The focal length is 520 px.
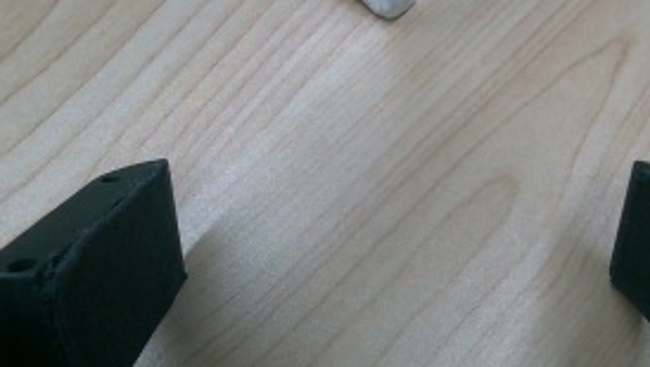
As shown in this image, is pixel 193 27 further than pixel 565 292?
Yes

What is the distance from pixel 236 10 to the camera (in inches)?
5.06

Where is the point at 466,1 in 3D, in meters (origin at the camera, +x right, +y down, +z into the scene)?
(0.035, -0.045, 0.126)

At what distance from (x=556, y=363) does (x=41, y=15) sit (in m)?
0.139

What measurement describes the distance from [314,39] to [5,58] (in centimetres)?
7.1

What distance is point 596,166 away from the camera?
0.105 m

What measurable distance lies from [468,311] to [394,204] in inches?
1.00

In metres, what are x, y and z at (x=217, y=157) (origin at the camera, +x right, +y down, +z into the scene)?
(-0.023, -0.005, 0.111)

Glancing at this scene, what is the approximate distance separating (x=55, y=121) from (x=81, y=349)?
2.72 inches

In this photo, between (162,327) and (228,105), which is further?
(228,105)

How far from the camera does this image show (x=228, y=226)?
0.105 meters

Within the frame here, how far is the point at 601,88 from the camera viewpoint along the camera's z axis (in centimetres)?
11.3

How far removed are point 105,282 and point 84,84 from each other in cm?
6.7

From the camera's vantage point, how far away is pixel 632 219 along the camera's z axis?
7.8 centimetres

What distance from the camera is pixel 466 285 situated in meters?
0.096

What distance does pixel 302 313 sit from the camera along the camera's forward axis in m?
0.096

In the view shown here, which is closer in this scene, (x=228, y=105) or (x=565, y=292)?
(x=565, y=292)

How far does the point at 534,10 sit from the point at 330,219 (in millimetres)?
73

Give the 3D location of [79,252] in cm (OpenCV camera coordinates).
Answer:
(-3.0, 0.9, 6.6)

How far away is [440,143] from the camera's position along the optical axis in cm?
11.0

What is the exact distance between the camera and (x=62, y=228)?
70 mm
